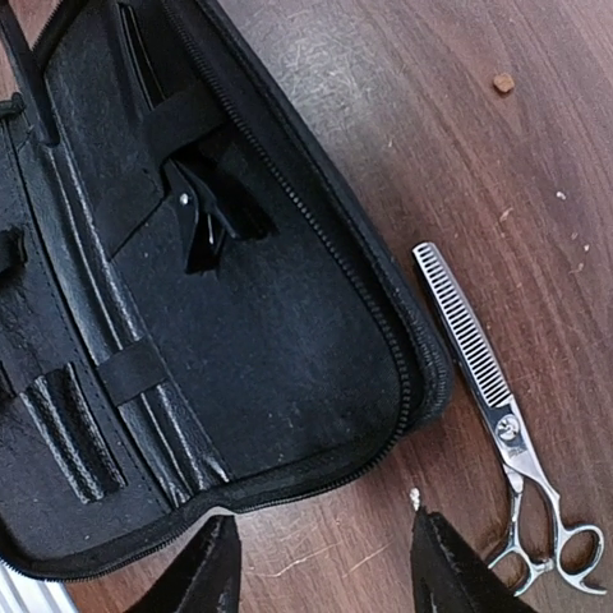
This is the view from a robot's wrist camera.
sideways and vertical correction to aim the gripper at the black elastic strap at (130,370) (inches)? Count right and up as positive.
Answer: -2.8, +0.2
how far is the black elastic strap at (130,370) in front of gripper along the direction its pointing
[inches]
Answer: 2.5
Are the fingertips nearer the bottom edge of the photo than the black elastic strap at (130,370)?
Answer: yes
